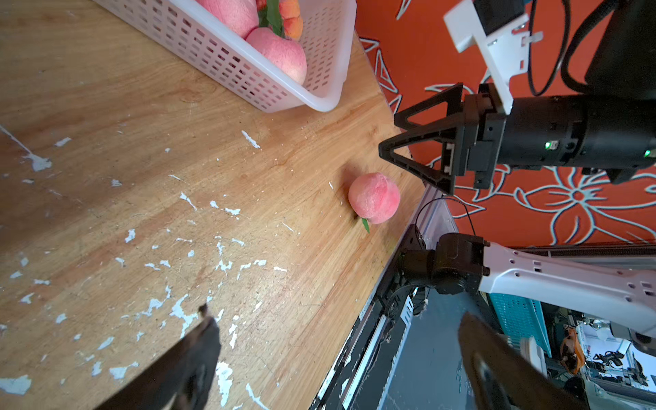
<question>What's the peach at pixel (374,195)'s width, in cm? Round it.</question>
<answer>Just about 8 cm.</answer>
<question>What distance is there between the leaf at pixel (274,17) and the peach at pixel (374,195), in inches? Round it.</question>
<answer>Somewhere around 10 in.</answer>
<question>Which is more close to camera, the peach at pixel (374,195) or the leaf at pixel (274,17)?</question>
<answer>The nearer one is the leaf.</answer>
